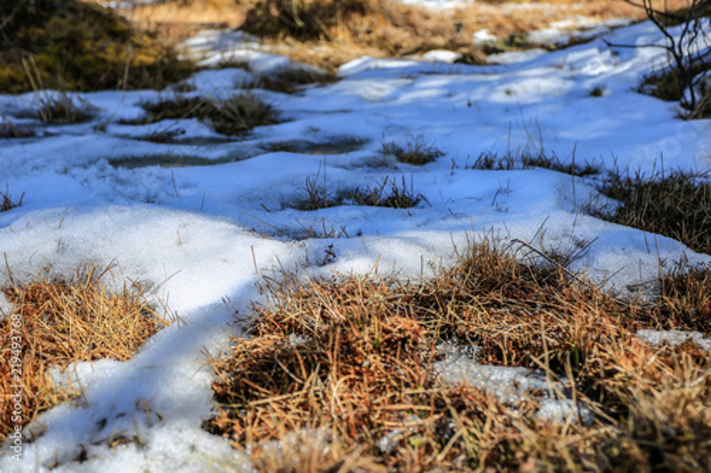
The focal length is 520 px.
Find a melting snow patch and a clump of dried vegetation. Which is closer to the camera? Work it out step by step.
Melting snow patch: pixel (509, 384), depth: about 82.5 cm
Clump of dried vegetation: pixel (214, 112), depth: about 217.1 cm
Compare the depths: 82.5 < 217.1
Answer: melting snow patch
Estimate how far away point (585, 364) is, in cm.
81.1
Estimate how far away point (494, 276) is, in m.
0.967
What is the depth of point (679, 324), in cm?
90.5
